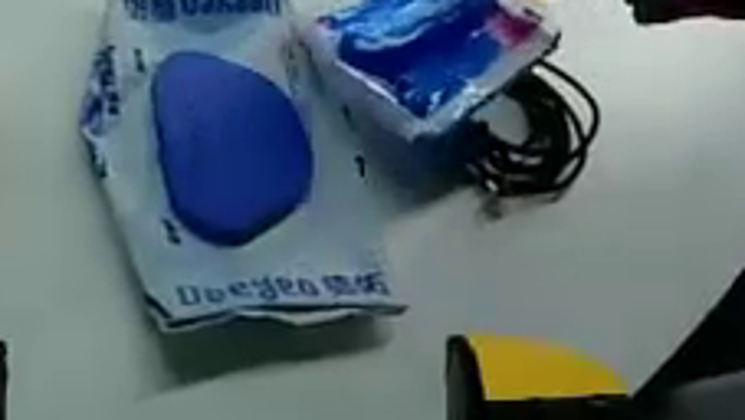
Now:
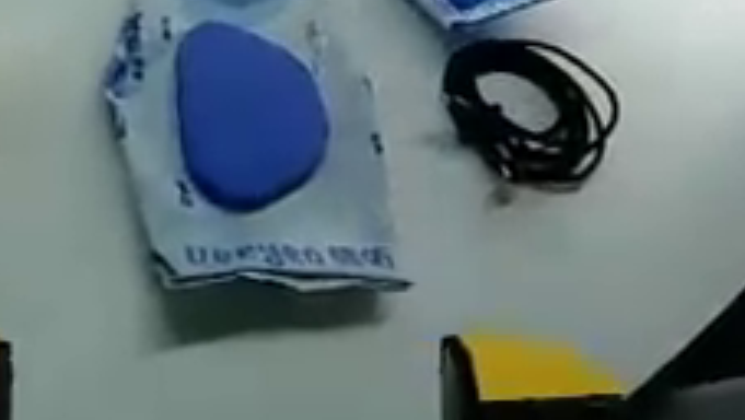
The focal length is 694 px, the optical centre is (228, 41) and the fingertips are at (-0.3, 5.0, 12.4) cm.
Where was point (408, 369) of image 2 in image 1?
[408, 394]
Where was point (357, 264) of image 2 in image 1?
[351, 293]
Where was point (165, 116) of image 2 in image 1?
[145, 151]
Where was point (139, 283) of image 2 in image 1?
[132, 326]
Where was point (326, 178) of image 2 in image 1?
[313, 205]
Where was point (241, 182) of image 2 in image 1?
[227, 215]
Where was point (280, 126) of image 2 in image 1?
[263, 155]
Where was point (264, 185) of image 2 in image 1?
[251, 216]
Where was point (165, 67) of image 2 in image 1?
[141, 100]
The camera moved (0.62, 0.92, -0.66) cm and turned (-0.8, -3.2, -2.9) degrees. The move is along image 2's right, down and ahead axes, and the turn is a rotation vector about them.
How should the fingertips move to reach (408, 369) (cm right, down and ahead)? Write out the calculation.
In image 1: (408, 394)
Lens distortion: too large to triangulate
Depth by eye: about 25.4 cm
Right of the camera: about 7.4 cm
Down from the camera: about 13.4 cm
Offset = (right, down, depth) - fingertips = (7.4, 13.4, 25.4) - (-0.3, 5.0, 12.4) = (7.7, 8.4, 13.0) cm
Would closing now pinch that exact spot? no
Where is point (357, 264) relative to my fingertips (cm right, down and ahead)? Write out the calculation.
In image 1: (351, 293)
Lens distortion: too large to triangulate
Depth by eye: about 26.7 cm
Right of the camera: about 5.2 cm
Down from the camera: about 9.1 cm
Offset = (right, down, depth) - fingertips = (5.2, 9.1, 26.7) - (-0.3, 5.0, 12.4) = (5.5, 4.1, 14.3) cm
Would closing now pinch that exact spot? no
